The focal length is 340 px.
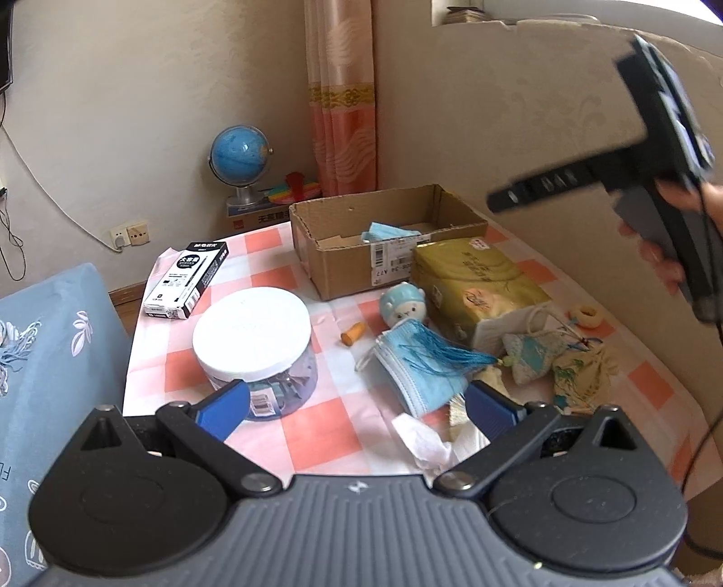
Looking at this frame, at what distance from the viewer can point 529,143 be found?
422 millimetres

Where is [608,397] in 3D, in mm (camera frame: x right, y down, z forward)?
(249, 92, 256)

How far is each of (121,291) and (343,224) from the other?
49.97 inches

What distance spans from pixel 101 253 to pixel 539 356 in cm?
151.5

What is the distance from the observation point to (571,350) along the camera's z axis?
291mm

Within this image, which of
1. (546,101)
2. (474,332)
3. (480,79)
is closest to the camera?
(474,332)

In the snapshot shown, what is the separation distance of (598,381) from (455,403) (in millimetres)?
143

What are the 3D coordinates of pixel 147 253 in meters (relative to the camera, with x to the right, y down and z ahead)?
(-0.876, -0.209, 1.204)

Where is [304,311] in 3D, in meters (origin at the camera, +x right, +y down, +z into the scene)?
(-0.043, 0.006, 0.272)

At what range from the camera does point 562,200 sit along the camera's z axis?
15.73 inches

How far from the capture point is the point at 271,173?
1.23 meters

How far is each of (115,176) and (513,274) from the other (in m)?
1.34

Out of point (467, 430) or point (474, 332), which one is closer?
point (467, 430)

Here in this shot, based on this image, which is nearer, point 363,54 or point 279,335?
point 279,335

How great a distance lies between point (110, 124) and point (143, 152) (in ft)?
0.62

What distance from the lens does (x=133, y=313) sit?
47.61 inches

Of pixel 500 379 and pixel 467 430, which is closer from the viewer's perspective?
pixel 467 430

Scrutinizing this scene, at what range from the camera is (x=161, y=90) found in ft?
2.85

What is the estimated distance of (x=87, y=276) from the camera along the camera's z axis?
63.6 centimetres

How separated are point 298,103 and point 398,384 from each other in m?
1.20

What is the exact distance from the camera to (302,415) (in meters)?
0.27

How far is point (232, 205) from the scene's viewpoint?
111.0 centimetres

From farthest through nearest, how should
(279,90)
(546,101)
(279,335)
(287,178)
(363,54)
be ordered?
1. (287,178)
2. (279,90)
3. (363,54)
4. (546,101)
5. (279,335)
